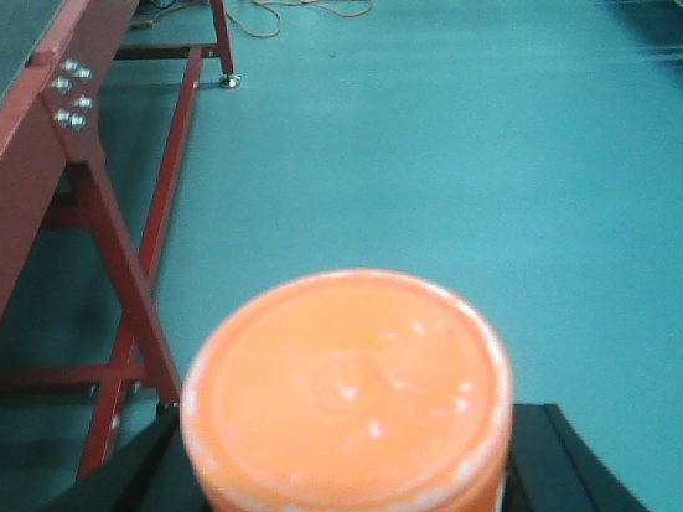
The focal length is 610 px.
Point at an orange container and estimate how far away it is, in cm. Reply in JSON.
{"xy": [347, 402], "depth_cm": 9.8}
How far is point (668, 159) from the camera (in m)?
1.87
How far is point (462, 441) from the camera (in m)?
0.09
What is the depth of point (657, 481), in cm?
117.1
